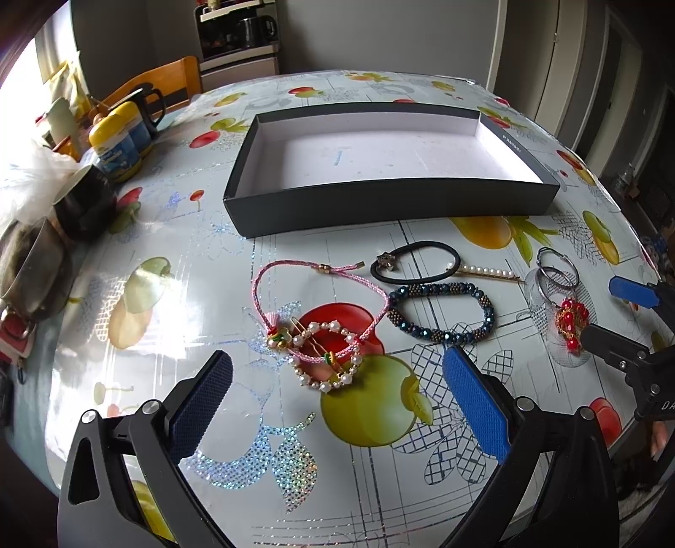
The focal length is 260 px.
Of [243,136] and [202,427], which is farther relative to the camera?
[243,136]

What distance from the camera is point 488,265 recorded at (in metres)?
0.172

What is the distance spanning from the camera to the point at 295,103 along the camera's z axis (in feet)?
1.207

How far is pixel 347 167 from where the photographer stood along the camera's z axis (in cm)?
23.6

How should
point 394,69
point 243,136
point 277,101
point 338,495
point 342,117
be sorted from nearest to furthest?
1. point 338,495
2. point 342,117
3. point 243,136
4. point 277,101
5. point 394,69

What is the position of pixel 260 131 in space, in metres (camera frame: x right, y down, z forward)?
(-0.091, -0.174, 0.262)

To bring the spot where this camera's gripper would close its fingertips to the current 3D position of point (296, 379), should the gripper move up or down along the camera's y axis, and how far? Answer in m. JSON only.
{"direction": "down", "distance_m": 0.021}

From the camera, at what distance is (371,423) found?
0.120 meters

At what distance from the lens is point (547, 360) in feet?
0.417

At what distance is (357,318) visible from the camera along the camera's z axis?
15.4 centimetres

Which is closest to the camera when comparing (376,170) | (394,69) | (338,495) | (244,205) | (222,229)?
(338,495)

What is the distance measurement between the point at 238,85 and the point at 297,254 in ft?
1.926

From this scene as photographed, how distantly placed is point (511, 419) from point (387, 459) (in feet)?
0.249

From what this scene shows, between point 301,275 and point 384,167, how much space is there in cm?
14.1

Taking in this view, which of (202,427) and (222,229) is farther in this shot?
(222,229)

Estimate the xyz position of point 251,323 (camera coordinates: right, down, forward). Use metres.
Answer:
(-0.054, 0.028, 0.155)

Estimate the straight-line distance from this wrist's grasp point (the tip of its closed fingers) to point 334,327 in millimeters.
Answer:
13

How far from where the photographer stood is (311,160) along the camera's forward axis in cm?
24.6

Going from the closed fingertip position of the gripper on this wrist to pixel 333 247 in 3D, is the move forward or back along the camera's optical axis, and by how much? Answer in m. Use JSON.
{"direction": "forward", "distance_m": 0.055}

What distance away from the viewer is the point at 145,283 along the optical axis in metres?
0.175

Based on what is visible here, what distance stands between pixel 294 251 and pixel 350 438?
12.9cm

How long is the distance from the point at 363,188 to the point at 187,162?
0.261 metres

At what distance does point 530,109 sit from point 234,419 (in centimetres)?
271.7

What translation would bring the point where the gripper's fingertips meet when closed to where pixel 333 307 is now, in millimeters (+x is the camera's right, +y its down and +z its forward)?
(-3, -17, 29)

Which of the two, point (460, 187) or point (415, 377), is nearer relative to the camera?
point (415, 377)

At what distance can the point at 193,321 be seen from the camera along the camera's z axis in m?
0.156

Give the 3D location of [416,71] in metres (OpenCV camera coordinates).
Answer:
(0.456, -1.203, 1.095)
